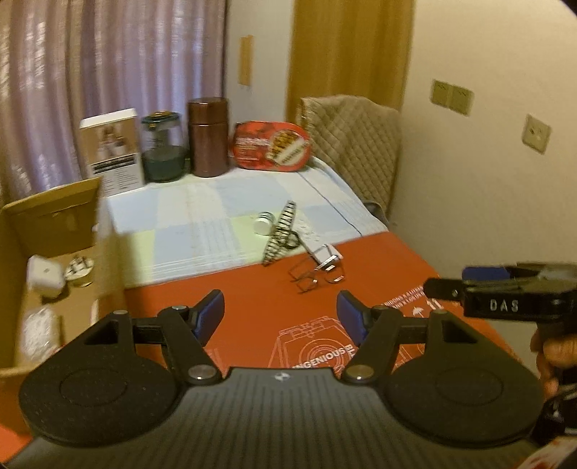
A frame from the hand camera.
1. Locate a cardboard box and estimate the distance from the camera (m).
(54,231), 0.344 metres
2. Give a pixel on a desk, and its distance along the optical axis in m.
(252,307), 0.347 metres
3. Estimate depth: pixel (386,389).
0.052 metres
